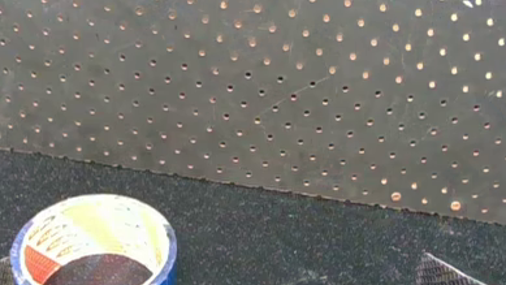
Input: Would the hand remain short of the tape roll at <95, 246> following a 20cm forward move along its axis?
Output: no
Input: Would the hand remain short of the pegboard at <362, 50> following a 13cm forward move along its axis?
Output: yes
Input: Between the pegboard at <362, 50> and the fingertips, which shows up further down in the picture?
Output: the fingertips
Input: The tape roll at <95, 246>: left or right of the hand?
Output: left
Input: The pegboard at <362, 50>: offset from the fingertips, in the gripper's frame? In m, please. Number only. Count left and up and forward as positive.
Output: (-0.105, -0.024, 0.239)
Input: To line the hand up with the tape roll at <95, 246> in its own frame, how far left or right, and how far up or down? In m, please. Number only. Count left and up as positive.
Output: (0.087, -0.137)
